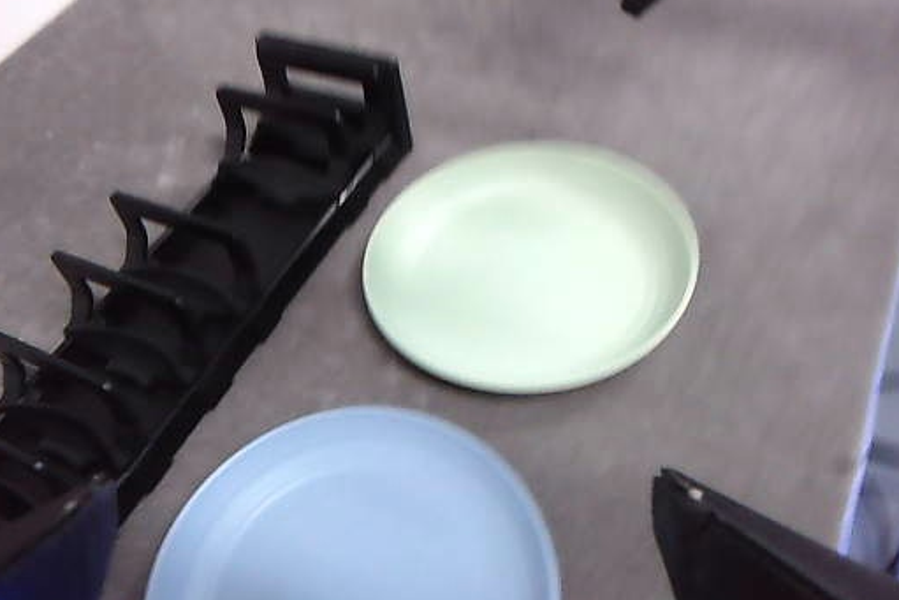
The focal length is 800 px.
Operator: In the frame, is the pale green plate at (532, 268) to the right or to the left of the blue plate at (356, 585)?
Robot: right
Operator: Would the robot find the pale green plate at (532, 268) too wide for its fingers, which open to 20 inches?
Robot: no
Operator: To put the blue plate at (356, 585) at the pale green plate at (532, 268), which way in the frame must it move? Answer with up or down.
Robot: up
